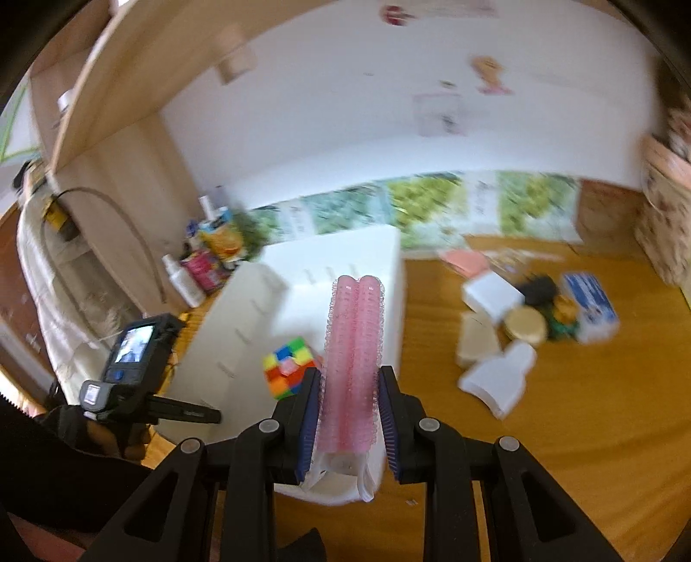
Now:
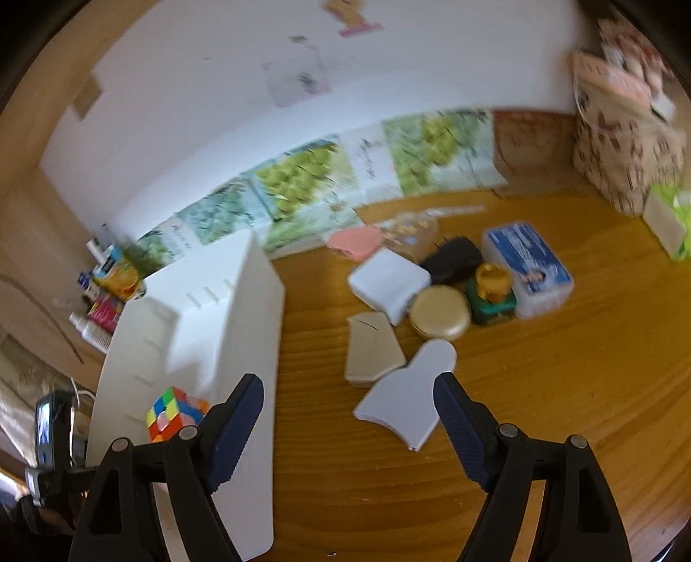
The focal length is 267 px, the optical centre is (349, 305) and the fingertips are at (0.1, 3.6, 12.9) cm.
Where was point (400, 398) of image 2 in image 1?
[499, 378]
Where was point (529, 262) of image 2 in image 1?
[591, 302]
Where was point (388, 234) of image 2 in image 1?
[494, 261]
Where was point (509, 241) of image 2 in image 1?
[579, 284]
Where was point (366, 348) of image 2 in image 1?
[476, 338]
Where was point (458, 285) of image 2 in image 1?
[540, 309]
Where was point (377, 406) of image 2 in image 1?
[481, 379]
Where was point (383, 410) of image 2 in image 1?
[486, 385]
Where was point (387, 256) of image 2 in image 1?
[494, 277]
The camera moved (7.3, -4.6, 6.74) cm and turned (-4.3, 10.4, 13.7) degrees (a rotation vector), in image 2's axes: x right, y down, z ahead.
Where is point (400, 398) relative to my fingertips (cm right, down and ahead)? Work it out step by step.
Same point in image 1: (499, 378)
Lens distortion: noticeable, but triangulation still works here
Without the rotation = (499, 378) rotated by (4.3, -10.4, -13.7) degrees = (449, 324)
Parallax in y = 324 - 398 = -74 px
Pixels from centre = 324 - 305 = 19 px
Depth = (focal length · move down - pixels from centre · move ahead) / parallax = (267 · (-4.6) - 19 · 6.74) / (-74) = (-1228.2 - 128.06) / (-74) = -1356.26 / (-74) = 18.3 cm
Right of the camera ≈ 3.7 cm
Down from the camera ≈ 6.8 cm
From the fingertips = (right, down, depth) - fingertips = (3.7, 6.8, 18.3) - (0.1, 3.6, 12.9) = (3.6, 3.2, 5.4) cm
Between the fingers? no
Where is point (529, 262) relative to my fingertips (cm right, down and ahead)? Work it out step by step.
Same point in image 1: (591, 302)
Lens distortion: too large to triangulate
Depth by eye ≈ 19.0 cm
Right of the camera ≈ 15.5 cm
Down from the camera ≈ -3.7 cm
From the fingertips = (right, down, depth) - fingertips = (15.5, -3.7, 19.0) - (0.1, 3.6, 12.9) = (15.4, -7.3, 6.1) cm
Between the fingers? no
